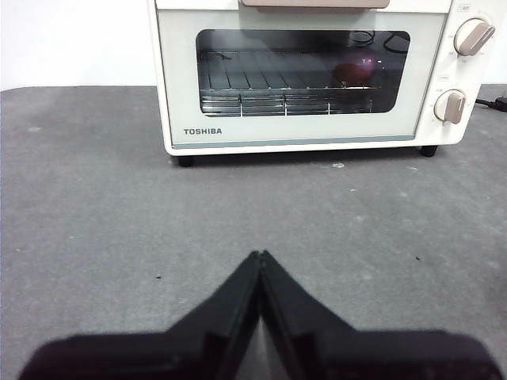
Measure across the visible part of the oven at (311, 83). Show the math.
Real span ≈ 35.5 cm
Edges: (157, 83), (481, 83)
Span in pixels = 481 − 157 = 324 px
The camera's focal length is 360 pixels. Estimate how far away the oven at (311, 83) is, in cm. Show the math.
Distance = focal length × real span ÷ span in pixels = 360 × 35.5 ÷ 324 = 39.4 cm
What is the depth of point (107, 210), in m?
0.360
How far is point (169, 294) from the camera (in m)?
0.273
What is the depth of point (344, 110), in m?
0.410
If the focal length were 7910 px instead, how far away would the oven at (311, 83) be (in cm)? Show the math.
Distance = focal length × real span ÷ span in pixels = 7910 × 35.5 ÷ 324 = 866.7 cm
